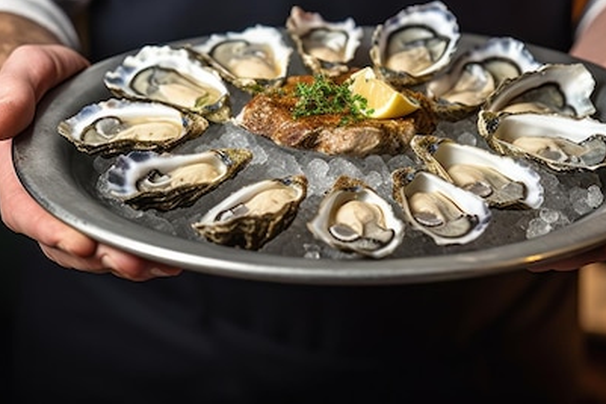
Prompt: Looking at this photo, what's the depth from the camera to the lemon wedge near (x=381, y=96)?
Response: 99.5 centimeters.

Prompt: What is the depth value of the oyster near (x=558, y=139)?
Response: 100.9 centimeters.

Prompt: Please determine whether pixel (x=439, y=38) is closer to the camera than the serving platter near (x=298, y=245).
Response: Nope.

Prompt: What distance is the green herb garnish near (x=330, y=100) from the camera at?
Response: 100.6 centimeters.

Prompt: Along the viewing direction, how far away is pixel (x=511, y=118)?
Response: 101.9 centimeters.

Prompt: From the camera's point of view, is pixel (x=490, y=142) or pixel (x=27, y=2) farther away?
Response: Pixel (x=27, y=2).

